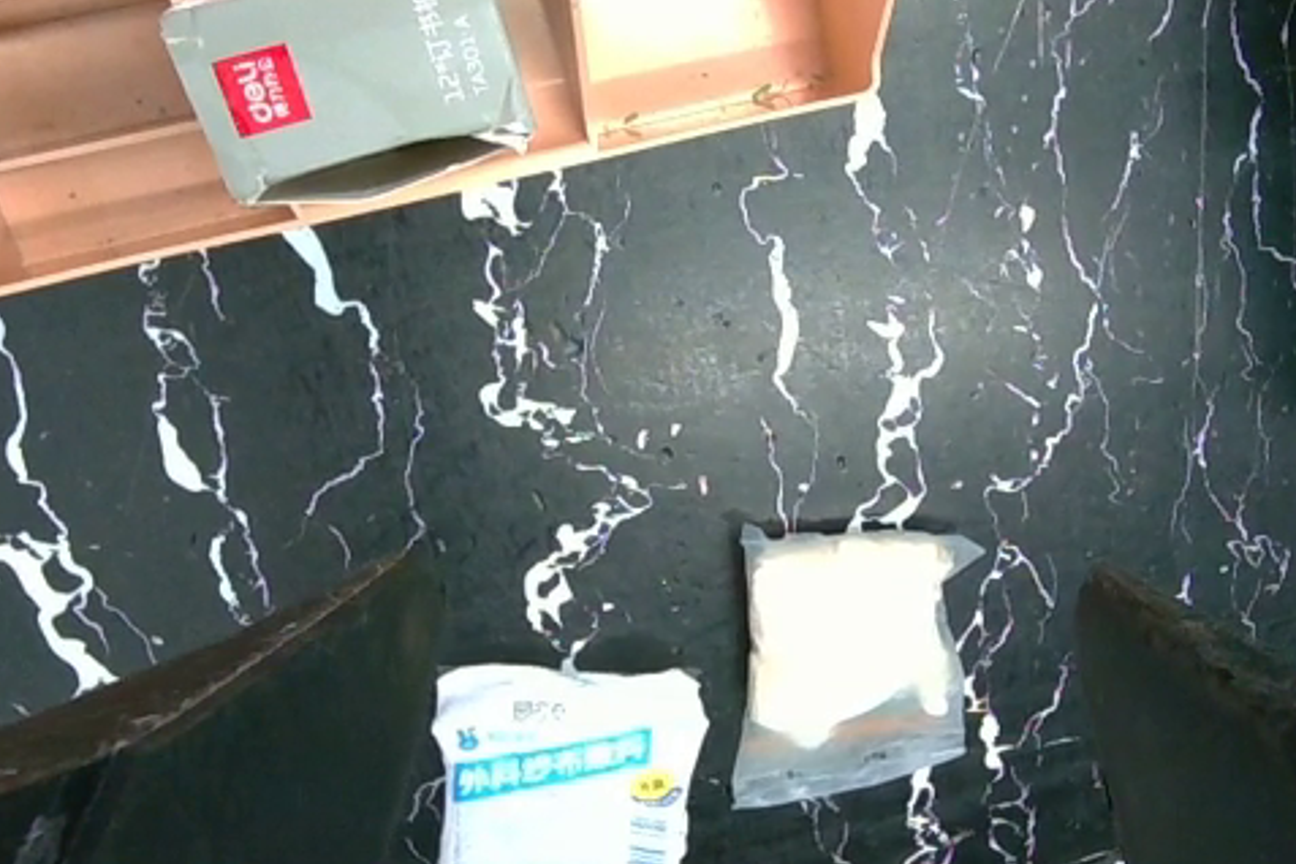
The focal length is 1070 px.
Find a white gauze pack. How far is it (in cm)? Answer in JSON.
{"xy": [569, 767], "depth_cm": 38.2}
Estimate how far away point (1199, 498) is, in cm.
43.7
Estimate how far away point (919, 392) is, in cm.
38.8
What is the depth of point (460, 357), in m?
0.34
